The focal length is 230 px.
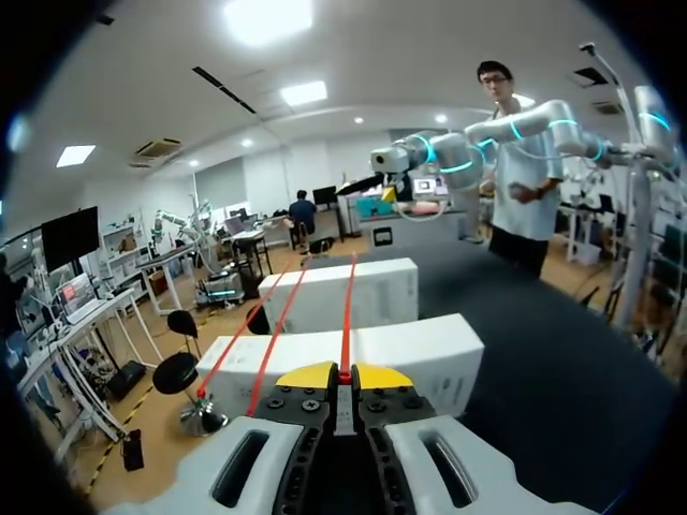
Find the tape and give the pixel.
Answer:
[346,349]

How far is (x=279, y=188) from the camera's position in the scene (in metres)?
4.639

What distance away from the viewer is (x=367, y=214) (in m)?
2.058

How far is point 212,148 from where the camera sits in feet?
11.055

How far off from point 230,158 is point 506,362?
220.96 inches

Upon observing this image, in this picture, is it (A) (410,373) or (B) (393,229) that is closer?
(A) (410,373)

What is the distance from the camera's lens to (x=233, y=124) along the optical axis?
9.604ft

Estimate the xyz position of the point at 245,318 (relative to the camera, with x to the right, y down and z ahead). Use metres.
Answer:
(-1.080, 0.548, 2.161)

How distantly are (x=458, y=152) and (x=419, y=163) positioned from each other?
0.122m

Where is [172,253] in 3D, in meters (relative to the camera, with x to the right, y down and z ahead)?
(-2.297, -0.155, 2.307)

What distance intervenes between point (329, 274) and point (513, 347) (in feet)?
1.122

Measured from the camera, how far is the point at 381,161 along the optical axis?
541mm

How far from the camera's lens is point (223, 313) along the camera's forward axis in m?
2.269

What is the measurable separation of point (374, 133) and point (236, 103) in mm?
3051

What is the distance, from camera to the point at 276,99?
8.242 ft

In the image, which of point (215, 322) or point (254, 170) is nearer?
point (215, 322)

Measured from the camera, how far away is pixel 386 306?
39.1 centimetres
